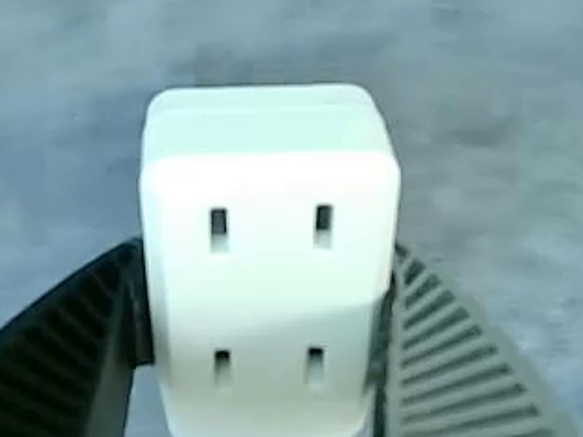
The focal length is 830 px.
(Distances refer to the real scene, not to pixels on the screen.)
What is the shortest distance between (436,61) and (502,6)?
0.043ft

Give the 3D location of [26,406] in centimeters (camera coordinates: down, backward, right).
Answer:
(2.2, -9.5, -3.0)

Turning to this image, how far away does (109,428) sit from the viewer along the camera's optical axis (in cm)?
10.5

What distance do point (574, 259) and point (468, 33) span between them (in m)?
0.061

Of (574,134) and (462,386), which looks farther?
(574,134)

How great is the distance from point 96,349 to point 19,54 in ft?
0.141

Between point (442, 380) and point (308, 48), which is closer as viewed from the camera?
point (442, 380)

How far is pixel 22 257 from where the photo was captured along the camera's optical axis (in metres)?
0.134

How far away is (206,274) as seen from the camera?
0.380 ft

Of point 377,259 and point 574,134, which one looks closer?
point 377,259

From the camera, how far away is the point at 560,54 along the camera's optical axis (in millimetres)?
143

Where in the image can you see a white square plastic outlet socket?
[271,186]

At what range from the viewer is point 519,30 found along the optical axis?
13.8cm

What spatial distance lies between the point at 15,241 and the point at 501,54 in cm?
8.5

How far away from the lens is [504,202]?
15.9 centimetres

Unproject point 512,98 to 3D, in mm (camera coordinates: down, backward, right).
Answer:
(-21, -145, 38)

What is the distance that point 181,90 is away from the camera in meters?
0.122

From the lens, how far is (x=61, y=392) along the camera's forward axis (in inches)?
3.88
